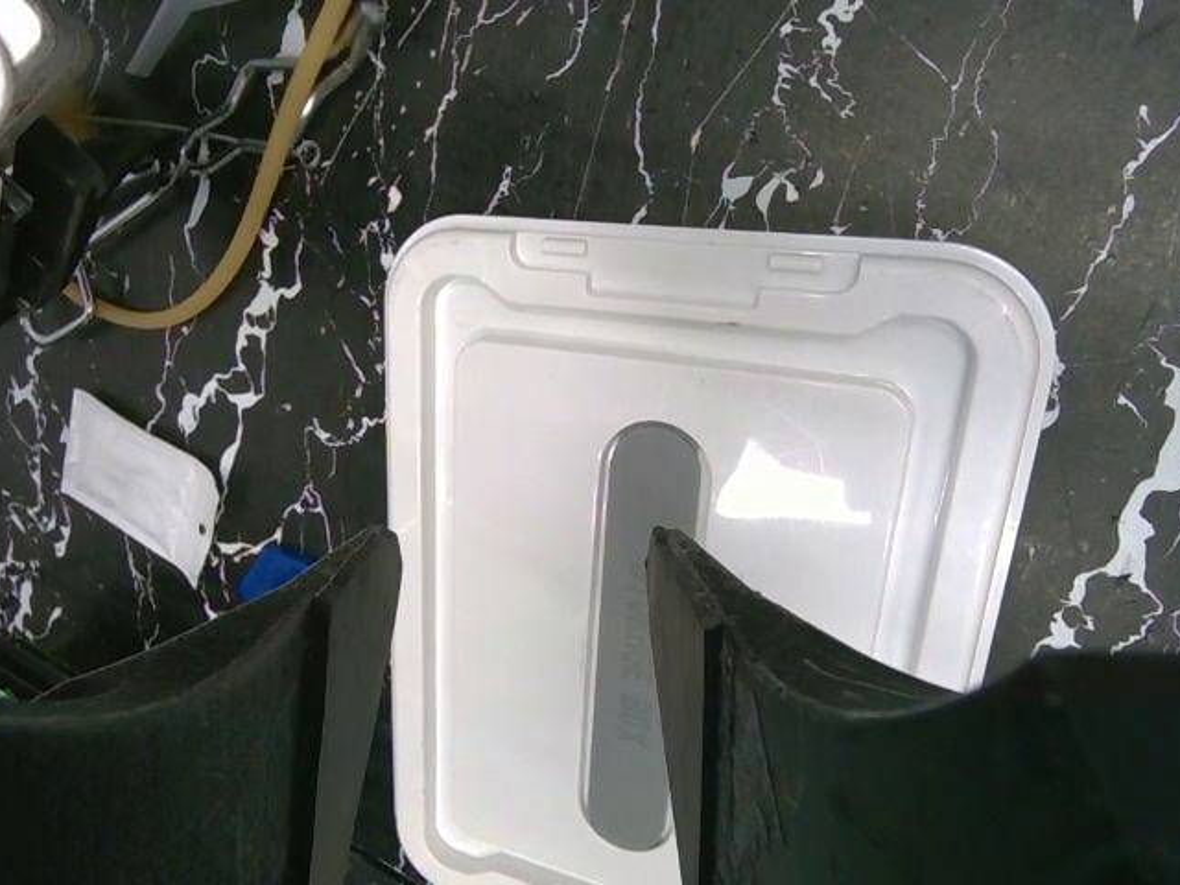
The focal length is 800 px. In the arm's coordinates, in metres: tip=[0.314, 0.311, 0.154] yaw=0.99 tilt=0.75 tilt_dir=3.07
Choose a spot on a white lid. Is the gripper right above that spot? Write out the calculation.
White lid: at (767, 391)
Where the gripper would land: (687, 423)
Offset right in the picture ~ 0.024 m
Offset up in the picture ~ 0.012 m
Picture right, in the arm's axes = (cos(yaw), sin(yaw)) = (cos(0.99), sin(0.99)) = (0.549, 0.836)
Picture up, in the arm's axes = (-sin(yaw), cos(yaw)) = (-0.836, 0.549)
Move = offset right * picture right + offset up * picture up = 0.024 * (0.549, 0.836) + 0.012 * (-0.836, 0.549) = (0.003, 0.027) m
New position = tip + move = (0.314, 0.311) + (0.003, 0.027) = (0.317, 0.338) m
Distance to move = sqrt(0.003**2 + 0.027**2) = 0.027 m
Lined up (within 0.02 m)? 0.027 >= 0.02, so no
